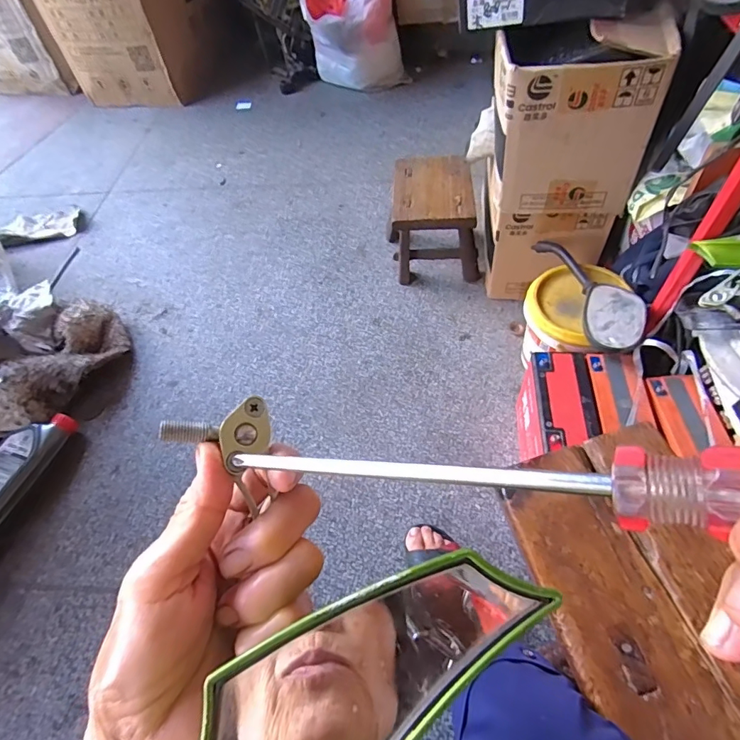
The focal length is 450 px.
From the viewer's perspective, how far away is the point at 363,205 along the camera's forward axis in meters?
1.224

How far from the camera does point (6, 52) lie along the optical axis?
1.669m

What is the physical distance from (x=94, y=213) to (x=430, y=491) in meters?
1.246

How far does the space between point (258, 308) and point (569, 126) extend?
713mm

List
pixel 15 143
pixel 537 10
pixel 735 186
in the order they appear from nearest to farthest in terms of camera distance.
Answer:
pixel 735 186 < pixel 537 10 < pixel 15 143

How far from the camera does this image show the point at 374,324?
0.998 metres

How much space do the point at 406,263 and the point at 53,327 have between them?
0.773 meters

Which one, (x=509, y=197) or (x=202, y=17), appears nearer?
(x=509, y=197)

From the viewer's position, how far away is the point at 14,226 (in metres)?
1.252

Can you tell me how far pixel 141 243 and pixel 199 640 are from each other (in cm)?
127.4

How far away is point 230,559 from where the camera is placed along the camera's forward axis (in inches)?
7.39

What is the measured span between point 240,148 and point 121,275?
1.911ft

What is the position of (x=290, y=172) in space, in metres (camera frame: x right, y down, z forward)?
(-0.234, -0.584, 1.344)

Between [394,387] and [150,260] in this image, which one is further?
[150,260]

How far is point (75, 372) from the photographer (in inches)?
35.76

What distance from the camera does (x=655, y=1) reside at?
2.092 ft

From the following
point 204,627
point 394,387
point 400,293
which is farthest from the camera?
point 400,293

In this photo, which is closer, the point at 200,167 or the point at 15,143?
the point at 200,167

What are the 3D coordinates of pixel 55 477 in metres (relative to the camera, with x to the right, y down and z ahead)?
(-0.569, 0.194, 0.822)

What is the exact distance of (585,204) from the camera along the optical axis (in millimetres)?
743

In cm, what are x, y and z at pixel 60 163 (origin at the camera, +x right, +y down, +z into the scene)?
(-102.3, -68.2, 150.5)

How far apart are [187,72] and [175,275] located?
3.124 ft

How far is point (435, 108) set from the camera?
1.466 meters
